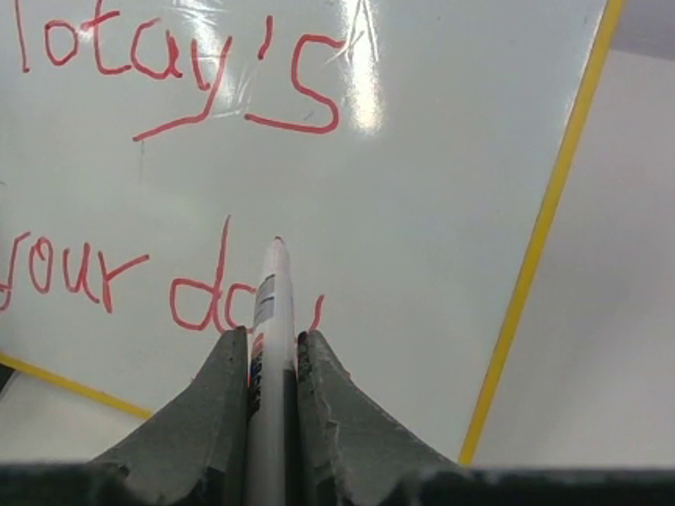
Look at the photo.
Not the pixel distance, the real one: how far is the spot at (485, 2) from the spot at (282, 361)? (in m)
0.202 meters.
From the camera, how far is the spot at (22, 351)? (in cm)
37.3 centimeters.
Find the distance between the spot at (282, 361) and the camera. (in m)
0.132 meters.
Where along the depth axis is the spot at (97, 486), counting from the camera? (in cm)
3.6 centimeters.
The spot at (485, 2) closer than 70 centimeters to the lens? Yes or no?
Yes.
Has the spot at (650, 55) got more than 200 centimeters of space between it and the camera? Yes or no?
No.
